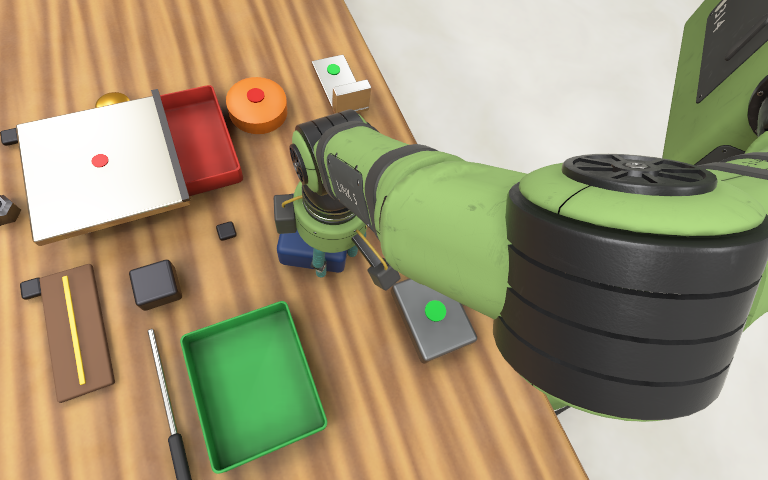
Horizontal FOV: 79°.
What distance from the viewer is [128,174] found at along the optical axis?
0.596 meters

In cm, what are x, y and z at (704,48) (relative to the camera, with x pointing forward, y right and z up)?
(53.0, 36.6, 21.9)

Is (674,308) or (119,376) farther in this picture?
(119,376)

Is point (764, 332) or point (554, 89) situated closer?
point (764, 332)

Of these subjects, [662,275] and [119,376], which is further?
[119,376]

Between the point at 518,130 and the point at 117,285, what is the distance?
1.551 metres

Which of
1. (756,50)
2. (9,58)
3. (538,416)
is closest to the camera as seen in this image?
(756,50)

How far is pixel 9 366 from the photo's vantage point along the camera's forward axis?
543 mm

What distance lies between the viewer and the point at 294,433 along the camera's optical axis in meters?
0.548

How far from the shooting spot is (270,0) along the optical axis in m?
0.836

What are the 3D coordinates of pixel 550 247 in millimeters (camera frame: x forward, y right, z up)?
(157, 56, -3)

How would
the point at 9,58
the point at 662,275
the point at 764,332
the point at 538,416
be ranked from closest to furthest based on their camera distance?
the point at 662,275 → the point at 538,416 → the point at 9,58 → the point at 764,332

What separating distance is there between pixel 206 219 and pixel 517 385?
1.567 feet

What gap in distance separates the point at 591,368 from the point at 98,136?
663 mm

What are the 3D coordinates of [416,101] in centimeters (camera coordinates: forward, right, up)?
(178.9, 12.5, 53.4)

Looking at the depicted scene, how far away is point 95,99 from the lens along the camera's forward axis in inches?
27.79

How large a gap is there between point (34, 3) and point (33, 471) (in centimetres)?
72.2

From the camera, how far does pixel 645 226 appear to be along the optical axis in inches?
5.56

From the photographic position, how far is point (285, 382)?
57.0cm

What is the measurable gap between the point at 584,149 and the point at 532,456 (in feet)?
4.892

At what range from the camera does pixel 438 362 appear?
1.989 feet

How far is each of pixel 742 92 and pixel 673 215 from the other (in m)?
0.386

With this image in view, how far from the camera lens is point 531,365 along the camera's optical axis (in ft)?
0.579
